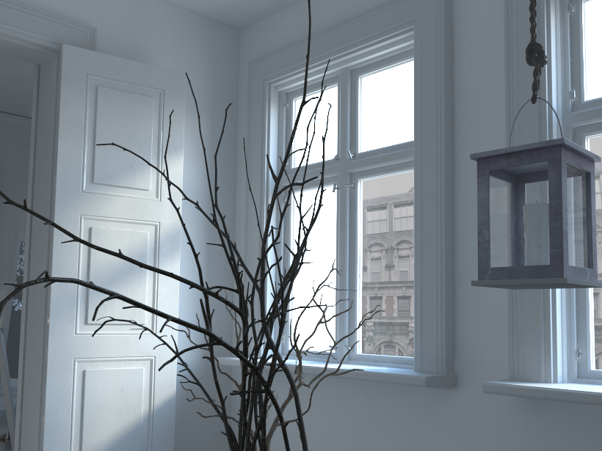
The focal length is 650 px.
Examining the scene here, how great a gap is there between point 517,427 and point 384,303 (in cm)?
91

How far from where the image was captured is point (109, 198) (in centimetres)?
340

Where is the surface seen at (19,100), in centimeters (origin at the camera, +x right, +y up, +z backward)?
(-242, 107, -573)

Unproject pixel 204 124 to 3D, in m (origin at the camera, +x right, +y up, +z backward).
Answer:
(-0.58, 0.61, -3.99)

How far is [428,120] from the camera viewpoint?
2968mm

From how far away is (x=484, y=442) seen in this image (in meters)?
2.64

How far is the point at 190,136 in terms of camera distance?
12.8 ft

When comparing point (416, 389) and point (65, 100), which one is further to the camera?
point (65, 100)

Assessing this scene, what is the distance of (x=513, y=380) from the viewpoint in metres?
2.51

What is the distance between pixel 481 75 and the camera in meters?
2.86

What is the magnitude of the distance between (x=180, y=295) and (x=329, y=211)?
3.27 ft

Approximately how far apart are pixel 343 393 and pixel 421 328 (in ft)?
2.09

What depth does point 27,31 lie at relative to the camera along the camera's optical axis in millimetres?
3281

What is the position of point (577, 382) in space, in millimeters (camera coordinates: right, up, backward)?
(1050, -596, -2421)

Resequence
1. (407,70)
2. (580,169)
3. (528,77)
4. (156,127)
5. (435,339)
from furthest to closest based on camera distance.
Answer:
(156,127) > (407,70) > (435,339) > (528,77) > (580,169)

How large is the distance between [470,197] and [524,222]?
138 centimetres

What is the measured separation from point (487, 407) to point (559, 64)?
4.67ft

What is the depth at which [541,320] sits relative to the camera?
2.45 meters

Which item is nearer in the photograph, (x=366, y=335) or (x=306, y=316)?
(x=366, y=335)

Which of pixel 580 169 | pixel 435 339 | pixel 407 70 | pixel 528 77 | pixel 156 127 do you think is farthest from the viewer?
pixel 156 127

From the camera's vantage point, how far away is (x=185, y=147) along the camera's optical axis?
3.88m

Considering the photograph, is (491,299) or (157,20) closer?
(491,299)

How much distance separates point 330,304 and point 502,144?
4.19ft
